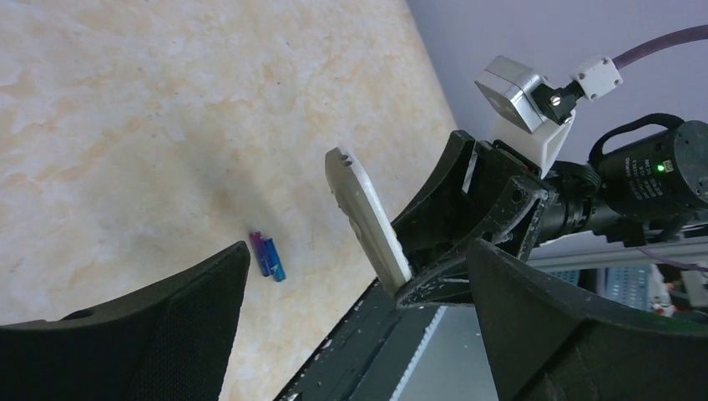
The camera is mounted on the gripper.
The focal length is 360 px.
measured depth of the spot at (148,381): 7.4 cm
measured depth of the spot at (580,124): 67.2 cm
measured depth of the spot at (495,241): 22.9 cm
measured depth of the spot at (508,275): 10.8 cm
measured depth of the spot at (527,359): 9.6 cm
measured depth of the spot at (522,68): 21.9 cm
